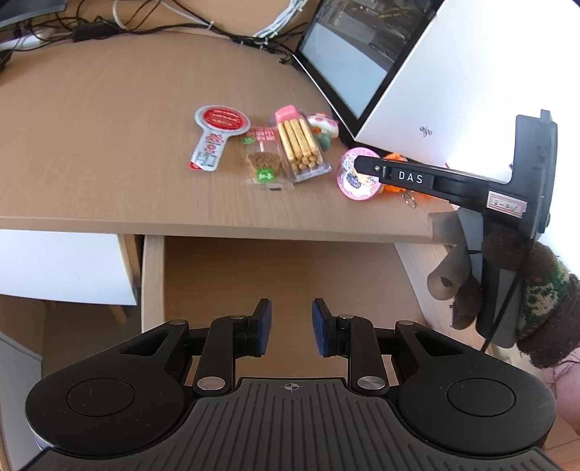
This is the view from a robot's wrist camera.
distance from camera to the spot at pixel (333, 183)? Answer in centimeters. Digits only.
28.8
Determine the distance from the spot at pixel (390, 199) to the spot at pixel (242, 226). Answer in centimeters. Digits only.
20.0
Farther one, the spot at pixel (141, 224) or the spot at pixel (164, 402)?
spot at pixel (141, 224)
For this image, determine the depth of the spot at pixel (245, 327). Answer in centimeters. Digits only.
10.4
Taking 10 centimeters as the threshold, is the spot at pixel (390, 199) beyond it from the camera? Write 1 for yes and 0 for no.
1
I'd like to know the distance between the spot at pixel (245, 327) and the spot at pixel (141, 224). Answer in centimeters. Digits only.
12.5
